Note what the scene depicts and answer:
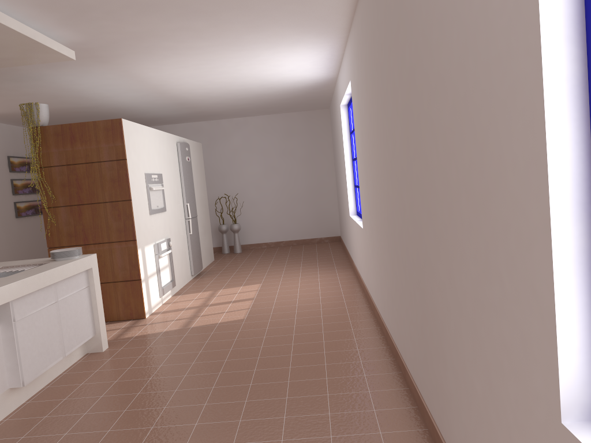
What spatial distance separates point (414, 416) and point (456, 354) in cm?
92

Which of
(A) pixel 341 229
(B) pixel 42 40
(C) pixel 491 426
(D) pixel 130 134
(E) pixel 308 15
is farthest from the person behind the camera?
(A) pixel 341 229

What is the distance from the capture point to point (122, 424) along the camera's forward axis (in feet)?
9.25

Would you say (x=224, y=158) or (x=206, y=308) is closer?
(x=206, y=308)

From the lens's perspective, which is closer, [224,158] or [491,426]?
[491,426]

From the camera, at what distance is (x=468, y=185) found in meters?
1.51

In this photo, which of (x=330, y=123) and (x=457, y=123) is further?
(x=330, y=123)

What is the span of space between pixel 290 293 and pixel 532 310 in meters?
4.60

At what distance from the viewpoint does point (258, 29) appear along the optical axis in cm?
420

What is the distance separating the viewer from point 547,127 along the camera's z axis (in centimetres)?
99

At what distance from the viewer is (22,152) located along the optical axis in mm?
8168

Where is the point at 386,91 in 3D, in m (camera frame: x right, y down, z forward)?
(0.50, -0.72, 2.84)

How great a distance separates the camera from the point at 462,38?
144 cm

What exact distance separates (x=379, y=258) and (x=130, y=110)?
17.1 feet

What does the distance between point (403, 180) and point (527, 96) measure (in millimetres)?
1520

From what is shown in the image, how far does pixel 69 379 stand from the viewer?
3.60m

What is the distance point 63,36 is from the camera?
390cm

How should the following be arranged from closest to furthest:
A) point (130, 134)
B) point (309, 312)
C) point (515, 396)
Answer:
point (515, 396) → point (309, 312) → point (130, 134)

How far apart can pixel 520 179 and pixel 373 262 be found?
3.26 m

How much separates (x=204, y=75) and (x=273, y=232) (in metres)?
4.51

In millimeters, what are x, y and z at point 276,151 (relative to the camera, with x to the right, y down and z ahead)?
(-353, -1322, 9645)

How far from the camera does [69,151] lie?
5.02 meters

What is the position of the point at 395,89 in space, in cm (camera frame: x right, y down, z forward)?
(50, -66, 255)
